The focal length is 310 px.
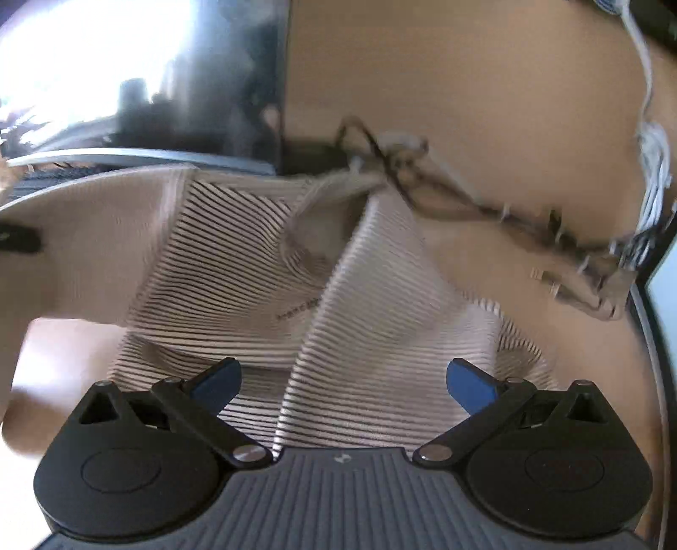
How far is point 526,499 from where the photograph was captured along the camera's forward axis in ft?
0.132

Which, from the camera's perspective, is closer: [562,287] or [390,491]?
[390,491]

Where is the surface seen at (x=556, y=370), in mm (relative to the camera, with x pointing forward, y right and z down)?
(190, 155, 60)

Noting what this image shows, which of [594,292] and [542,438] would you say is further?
[594,292]

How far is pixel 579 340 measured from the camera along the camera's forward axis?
0.673 feet

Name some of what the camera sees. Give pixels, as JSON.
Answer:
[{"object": "shirt", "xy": [360, 322]}, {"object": "cables", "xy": [508, 219]}]

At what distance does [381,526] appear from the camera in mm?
40

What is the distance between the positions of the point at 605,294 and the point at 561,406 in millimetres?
257

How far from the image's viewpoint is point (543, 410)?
0.074 metres

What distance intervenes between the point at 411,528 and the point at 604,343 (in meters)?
0.267

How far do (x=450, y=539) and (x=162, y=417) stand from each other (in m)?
0.079

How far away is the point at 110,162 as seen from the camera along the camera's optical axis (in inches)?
8.19

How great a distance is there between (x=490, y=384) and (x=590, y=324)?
0.206 meters

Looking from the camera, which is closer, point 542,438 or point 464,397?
point 542,438

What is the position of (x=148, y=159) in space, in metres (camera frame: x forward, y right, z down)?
(0.197, -0.154, -0.101)

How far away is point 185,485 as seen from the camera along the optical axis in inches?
1.75

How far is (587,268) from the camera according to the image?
0.248m

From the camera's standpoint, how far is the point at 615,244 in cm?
23.9
